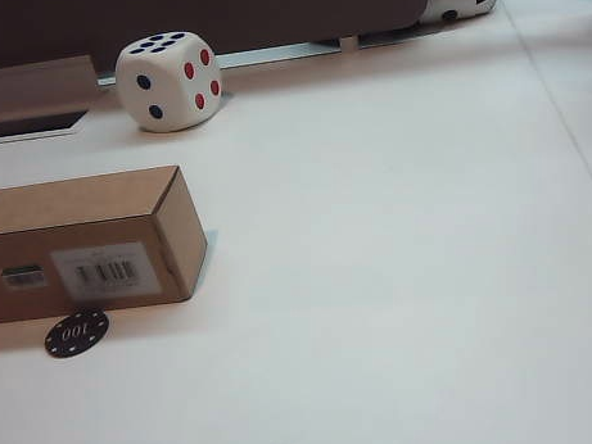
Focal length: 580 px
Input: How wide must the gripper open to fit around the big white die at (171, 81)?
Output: 11.0 centimetres.
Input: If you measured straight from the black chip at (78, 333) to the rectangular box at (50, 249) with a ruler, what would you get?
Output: 5.5 centimetres.
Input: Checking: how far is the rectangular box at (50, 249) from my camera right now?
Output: 35.8 centimetres.
